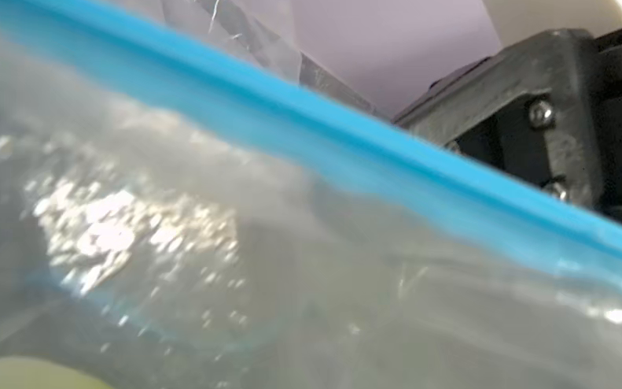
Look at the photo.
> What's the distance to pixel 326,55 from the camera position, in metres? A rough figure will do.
0.64 metres, roughly.
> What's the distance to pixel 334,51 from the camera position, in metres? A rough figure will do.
0.64 metres, roughly.
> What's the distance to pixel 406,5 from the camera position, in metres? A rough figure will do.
0.58 metres, roughly.
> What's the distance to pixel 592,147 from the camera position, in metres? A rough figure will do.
0.12 metres, roughly.
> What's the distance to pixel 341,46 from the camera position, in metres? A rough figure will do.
0.63 metres, roughly.
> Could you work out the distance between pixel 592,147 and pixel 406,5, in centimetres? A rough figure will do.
Estimated: 50 centimetres.
